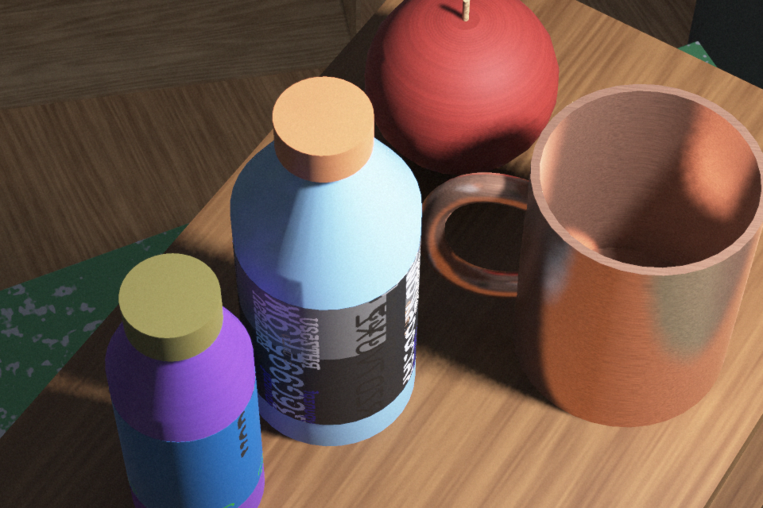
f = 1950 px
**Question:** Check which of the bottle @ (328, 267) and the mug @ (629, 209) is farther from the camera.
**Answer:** That's the mug.

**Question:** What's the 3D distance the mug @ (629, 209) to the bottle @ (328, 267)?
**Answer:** Approximately 15.3 cm.

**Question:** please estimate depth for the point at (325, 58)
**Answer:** Roughly 254.2 cm.

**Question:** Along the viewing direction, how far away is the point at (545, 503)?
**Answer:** 66.8 cm or so.

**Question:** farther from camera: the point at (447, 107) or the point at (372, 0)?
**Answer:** I think the point at (372, 0).

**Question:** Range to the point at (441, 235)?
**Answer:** About 66.8 cm.

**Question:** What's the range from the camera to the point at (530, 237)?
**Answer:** Depth: 64.1 cm.

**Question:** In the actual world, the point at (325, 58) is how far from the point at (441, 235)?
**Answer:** That's roughly 189.3 cm.

